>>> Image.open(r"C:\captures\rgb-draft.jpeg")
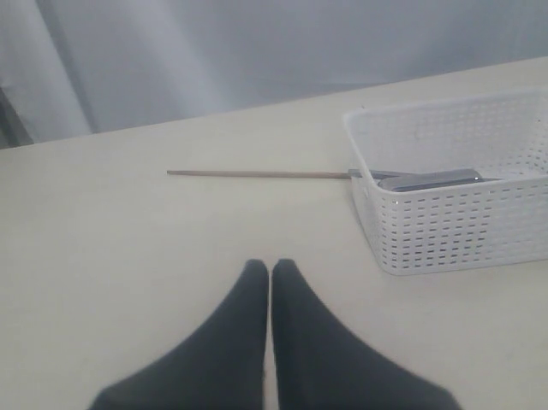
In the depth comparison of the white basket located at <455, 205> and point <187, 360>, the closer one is point <187, 360>.
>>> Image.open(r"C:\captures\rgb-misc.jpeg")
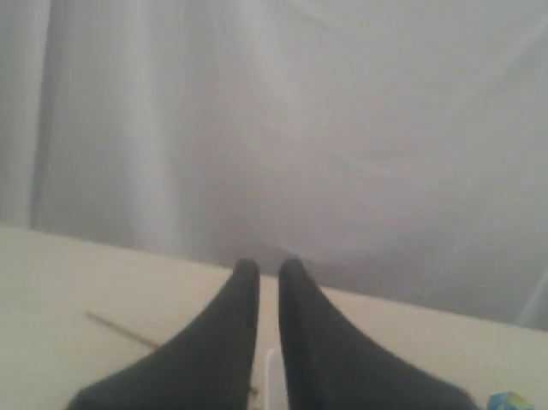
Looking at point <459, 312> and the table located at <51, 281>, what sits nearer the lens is the table located at <51, 281>.
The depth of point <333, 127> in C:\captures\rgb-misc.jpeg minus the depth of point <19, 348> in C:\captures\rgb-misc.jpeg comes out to 32.4 centimeters.
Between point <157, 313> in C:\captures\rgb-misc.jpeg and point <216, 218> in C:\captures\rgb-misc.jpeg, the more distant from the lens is point <216, 218> in C:\captures\rgb-misc.jpeg.
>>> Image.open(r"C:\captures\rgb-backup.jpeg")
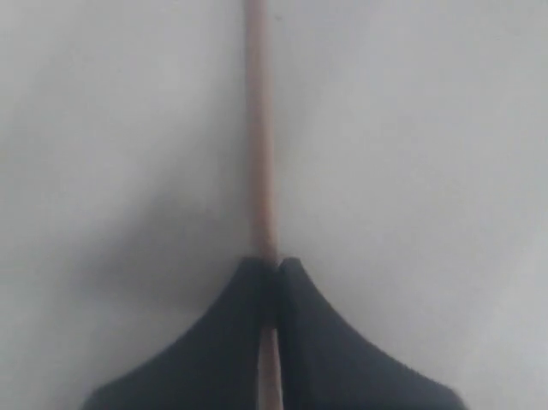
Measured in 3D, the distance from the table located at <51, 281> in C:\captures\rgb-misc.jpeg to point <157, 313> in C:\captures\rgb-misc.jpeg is 14.9 centimeters.
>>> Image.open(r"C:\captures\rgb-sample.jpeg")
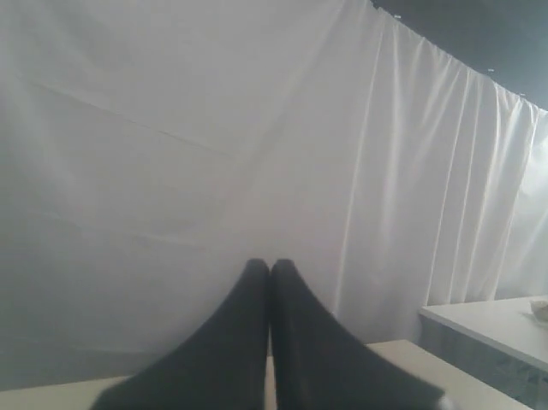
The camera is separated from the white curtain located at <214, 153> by 91.0 centimeters.
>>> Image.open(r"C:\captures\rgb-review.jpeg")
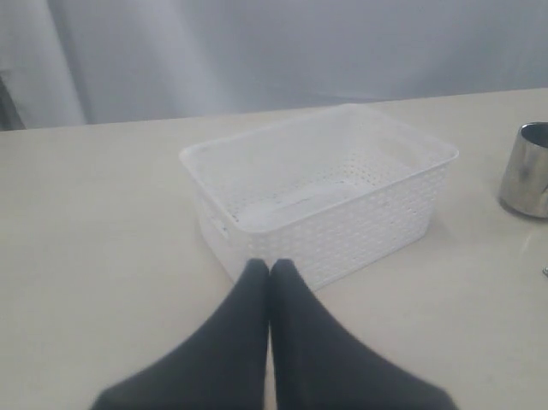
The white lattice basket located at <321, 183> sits 52.1 centimeters from the camera.
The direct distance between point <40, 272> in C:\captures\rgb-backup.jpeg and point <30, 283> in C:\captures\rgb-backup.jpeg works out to 0.4 centimeters.
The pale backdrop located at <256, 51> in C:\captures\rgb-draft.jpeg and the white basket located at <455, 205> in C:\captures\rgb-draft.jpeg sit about 56.0 centimeters from each other.
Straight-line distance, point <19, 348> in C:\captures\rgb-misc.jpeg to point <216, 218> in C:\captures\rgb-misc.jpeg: 43.2 centimeters.
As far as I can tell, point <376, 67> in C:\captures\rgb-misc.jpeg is 75.5 centimeters from the camera.
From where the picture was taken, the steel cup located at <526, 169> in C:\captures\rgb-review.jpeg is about 43.3 centimeters away.
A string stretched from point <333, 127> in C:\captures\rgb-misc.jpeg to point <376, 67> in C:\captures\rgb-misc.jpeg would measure 13.0 centimeters.
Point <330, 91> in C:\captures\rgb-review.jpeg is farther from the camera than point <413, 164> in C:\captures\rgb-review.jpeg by 40.4 centimeters.
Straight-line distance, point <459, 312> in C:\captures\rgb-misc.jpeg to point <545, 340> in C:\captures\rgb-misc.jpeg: 21.1 centimeters.
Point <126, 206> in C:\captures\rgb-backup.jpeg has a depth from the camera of 12.4 centimeters.
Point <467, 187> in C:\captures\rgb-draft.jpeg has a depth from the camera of 31.7 centimeters.
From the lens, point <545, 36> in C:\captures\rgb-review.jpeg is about 84.5 centimeters away.
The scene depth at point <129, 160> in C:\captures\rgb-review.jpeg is 59.7 centimeters.
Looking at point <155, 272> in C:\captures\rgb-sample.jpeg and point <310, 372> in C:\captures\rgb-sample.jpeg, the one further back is point <155, 272> in C:\captures\rgb-sample.jpeg.
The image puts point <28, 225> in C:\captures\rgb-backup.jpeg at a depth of 11.9 centimeters.
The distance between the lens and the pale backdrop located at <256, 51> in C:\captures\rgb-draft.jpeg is 78.9 centimeters.
